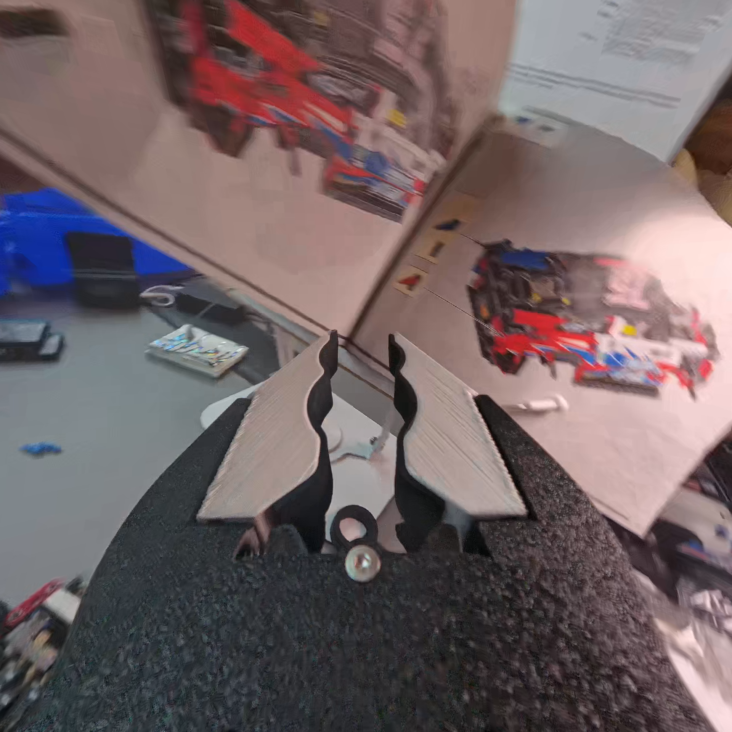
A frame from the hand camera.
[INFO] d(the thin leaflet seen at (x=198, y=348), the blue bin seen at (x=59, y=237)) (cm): 25
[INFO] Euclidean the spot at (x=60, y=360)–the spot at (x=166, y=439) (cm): 17
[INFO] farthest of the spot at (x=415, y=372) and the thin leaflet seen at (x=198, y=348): thin leaflet seen at (x=198, y=348)
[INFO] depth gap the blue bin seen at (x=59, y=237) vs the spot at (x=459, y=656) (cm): 39
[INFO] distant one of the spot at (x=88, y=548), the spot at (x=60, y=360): spot at (x=60, y=360)
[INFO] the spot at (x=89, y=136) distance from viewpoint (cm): 9
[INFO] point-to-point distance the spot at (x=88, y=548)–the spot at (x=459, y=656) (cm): 29
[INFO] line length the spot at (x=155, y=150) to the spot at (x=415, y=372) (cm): 12
